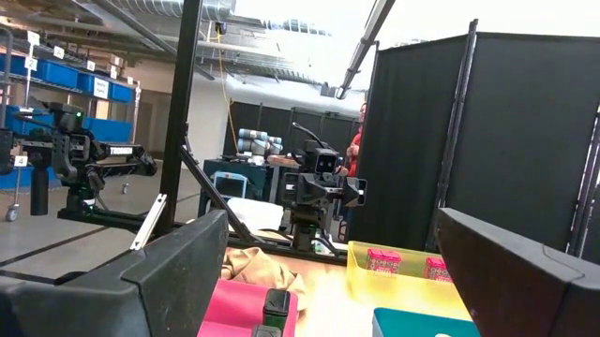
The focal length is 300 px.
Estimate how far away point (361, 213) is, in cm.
165.5
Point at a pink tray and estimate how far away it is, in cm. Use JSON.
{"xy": [234, 313], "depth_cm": 44.2}
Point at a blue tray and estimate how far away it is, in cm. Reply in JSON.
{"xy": [397, 323], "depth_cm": 43.2}
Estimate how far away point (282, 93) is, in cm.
505.9
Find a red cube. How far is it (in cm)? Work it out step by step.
Position in the image: (384, 260)
Opposite edges: (367, 258), (399, 263)
Apparent size = sqrt((399 - 367)^2 + (263 - 258)^2) = 32 px
Actual size: about 6.7 cm
Depth = focal length * actual size / apparent size = 300 * 6.7 / 32 = 62.8 cm
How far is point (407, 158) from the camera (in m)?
1.490
